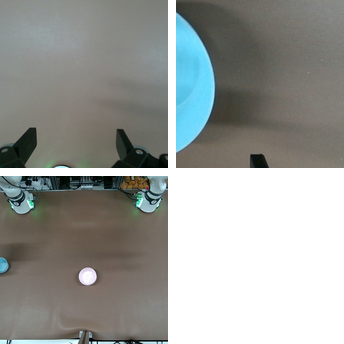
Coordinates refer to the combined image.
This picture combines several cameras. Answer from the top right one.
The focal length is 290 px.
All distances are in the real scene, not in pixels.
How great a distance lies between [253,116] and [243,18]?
84 millimetres

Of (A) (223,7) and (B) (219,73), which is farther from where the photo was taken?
(B) (219,73)

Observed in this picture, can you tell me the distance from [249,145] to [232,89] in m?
0.055

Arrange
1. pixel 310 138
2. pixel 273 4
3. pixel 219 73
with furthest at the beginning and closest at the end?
pixel 310 138 > pixel 219 73 > pixel 273 4

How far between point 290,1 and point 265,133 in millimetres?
112

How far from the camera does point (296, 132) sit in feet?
0.837

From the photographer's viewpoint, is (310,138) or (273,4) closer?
(273,4)

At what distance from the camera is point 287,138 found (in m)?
0.257

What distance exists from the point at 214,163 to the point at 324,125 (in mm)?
103

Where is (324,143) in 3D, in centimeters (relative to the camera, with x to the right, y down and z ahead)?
(5.3, 5.0, 25.9)

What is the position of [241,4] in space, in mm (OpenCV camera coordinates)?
(-14, -59, 214)

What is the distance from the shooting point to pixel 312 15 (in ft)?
0.716

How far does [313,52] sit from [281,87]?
3.7cm

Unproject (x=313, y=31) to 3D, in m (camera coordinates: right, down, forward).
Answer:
(0.039, -0.039, 0.223)

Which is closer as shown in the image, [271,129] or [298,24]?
[298,24]

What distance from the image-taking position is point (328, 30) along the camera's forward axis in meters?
0.223

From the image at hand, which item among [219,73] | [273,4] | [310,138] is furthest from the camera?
[310,138]

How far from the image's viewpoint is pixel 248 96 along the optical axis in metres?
0.242

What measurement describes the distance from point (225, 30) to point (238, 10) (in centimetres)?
1.8

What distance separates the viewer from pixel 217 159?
0.869 feet

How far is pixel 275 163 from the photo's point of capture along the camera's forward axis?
26.7 cm

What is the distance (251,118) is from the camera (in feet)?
0.818

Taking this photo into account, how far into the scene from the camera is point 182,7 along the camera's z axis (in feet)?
0.702
